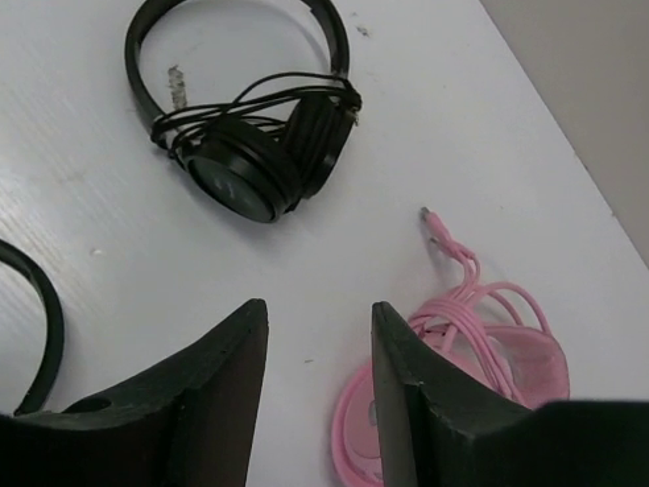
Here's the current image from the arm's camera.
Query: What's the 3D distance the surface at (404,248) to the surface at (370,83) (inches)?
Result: About 5.4 in apart.
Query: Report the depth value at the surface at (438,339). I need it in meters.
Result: I'd estimate 0.322 m.
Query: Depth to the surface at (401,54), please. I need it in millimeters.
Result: The camera is 440 mm from the surface at (401,54).
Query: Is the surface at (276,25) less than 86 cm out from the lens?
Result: Yes
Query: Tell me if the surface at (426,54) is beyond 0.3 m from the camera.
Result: Yes
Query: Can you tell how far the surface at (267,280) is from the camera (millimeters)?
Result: Roughly 353 mm from the viewpoint.
